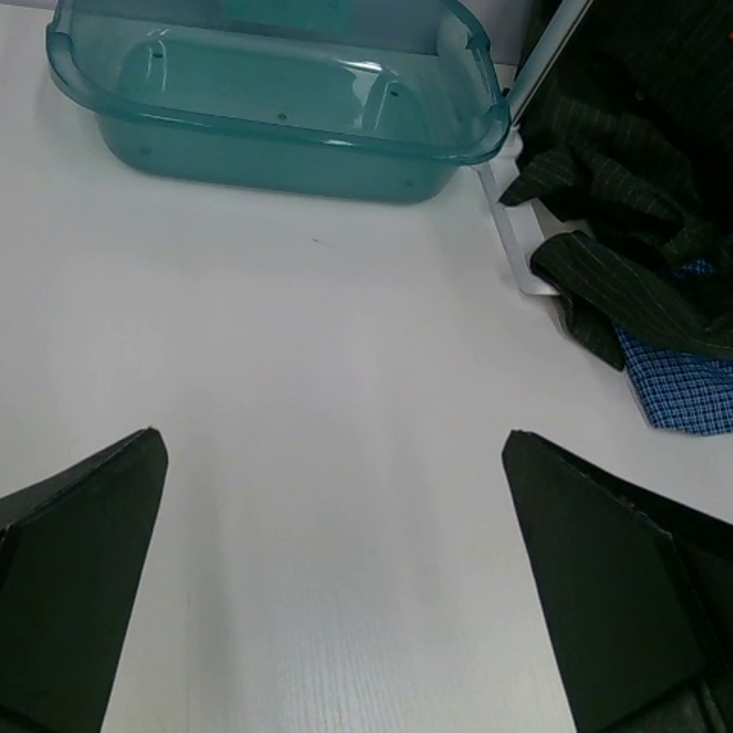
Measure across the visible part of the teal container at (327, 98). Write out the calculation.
True span ~ 34.6 cm
Edge pixels: (77, 100), (504, 100)
Apparent span = 504 - 77 = 427 px
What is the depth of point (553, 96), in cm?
54.8
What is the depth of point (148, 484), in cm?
13.8
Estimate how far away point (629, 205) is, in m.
0.467
